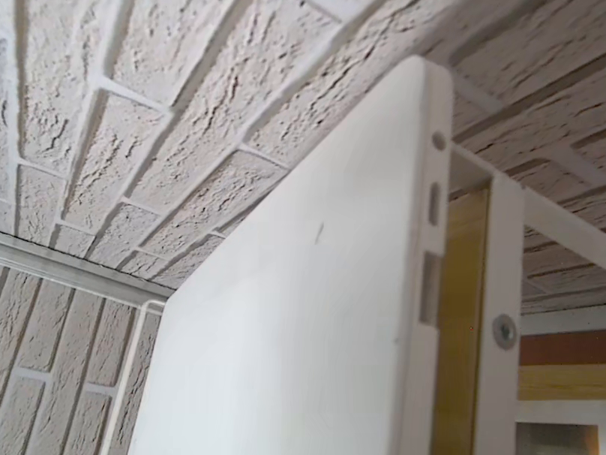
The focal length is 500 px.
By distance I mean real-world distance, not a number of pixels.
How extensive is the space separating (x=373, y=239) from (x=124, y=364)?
73.0 centimetres

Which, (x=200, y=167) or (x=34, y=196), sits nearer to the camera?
(x=200, y=167)

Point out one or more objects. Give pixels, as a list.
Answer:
- laptop lid [271, 399]

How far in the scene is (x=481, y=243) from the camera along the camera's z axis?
127mm

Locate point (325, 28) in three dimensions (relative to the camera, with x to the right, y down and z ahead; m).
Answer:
(0.009, -0.084, 0.235)

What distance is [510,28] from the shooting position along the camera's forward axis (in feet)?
0.71

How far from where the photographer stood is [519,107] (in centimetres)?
25.9

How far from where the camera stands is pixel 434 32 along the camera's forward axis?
0.23 metres

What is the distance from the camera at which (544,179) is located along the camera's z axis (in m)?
0.31

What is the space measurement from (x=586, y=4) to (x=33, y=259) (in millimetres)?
698

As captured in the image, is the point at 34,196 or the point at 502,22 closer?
the point at 502,22

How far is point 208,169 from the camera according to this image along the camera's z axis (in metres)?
0.38

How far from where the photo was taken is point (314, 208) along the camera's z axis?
0.14m

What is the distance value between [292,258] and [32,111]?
0.29 m

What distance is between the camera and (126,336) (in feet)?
2.50

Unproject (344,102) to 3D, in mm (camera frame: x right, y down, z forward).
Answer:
(22, -63, 279)

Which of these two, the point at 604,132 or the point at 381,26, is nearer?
the point at 381,26

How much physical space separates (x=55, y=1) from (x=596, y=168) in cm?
29.9
